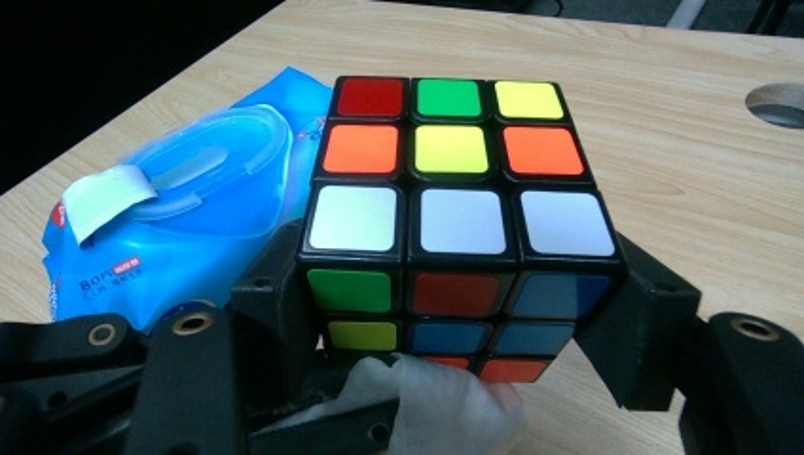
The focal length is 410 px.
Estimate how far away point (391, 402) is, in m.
0.091
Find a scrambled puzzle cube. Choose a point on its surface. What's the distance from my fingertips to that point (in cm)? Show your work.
Where the fingertips would meet: pixel (433, 251), depth ≈ 11.2 cm
Scrambled puzzle cube: pixel (461, 258), depth ≈ 7.0 cm
Ahead = object depth − fingertip depth = 7.0 − 11.2 = -4.2 cm
Right of the fingertips ≈ 0.1 cm
Down from the fingertips ≈ -0.1 cm
Distance = √(ahead² + right² + down²) = √((-4.2)² + 0.1² + (-0.1)²) = 4.2 cm
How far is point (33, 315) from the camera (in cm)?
27.8
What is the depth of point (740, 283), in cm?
20.1
